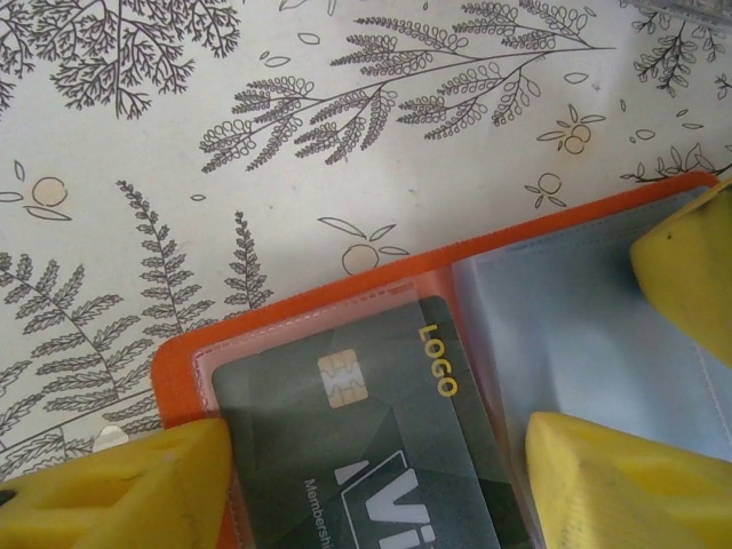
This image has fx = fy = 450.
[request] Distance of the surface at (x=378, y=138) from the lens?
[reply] Its depth is about 11.1 cm.
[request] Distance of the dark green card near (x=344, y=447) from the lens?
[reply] Its depth is about 9.1 cm.
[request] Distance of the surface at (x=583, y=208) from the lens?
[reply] Its depth is about 11.2 cm.
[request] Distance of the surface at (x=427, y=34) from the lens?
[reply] Its depth is about 11.5 cm.
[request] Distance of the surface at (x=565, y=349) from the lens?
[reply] Its depth is about 10.0 cm.
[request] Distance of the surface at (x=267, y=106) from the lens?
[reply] Its depth is about 10.9 cm.
